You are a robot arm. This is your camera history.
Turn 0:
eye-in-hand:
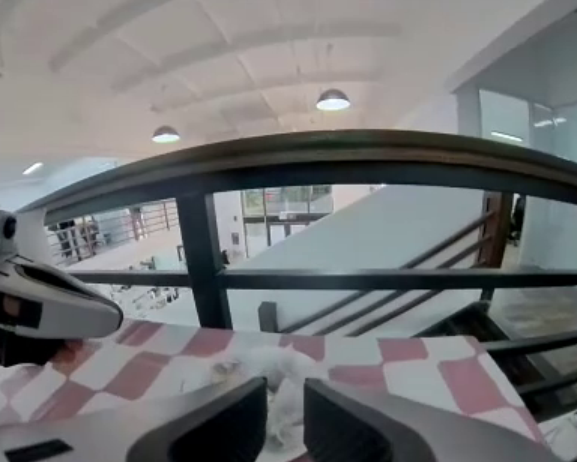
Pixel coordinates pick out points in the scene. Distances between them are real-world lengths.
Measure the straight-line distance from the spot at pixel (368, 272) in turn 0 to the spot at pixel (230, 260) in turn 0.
About 7943 mm
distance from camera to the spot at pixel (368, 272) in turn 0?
About 374 mm
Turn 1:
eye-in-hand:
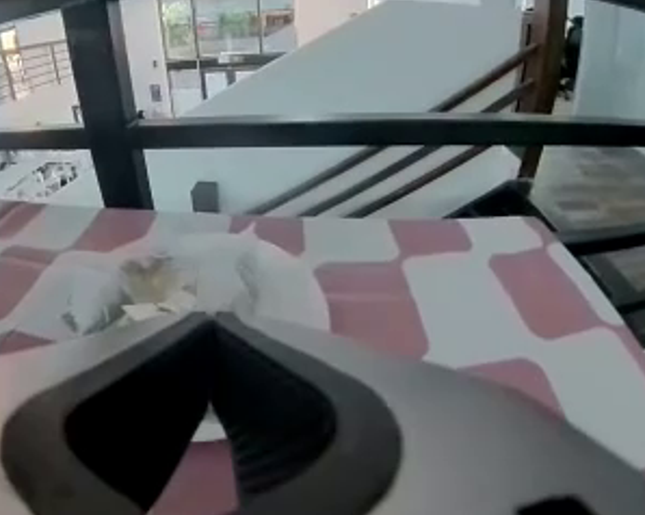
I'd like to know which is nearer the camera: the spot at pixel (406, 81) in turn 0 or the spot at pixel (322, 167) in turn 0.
The spot at pixel (322, 167) in turn 0
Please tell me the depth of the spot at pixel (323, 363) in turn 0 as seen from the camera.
About 244 mm
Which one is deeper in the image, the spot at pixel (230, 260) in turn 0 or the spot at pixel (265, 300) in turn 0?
The spot at pixel (230, 260) in turn 0
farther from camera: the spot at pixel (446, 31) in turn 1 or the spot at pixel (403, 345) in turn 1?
The spot at pixel (446, 31) in turn 1
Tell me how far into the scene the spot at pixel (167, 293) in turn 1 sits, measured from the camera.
About 201 mm
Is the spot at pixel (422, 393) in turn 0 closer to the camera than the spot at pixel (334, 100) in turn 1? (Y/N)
Y
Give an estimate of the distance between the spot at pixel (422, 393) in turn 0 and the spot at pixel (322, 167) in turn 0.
About 318 mm
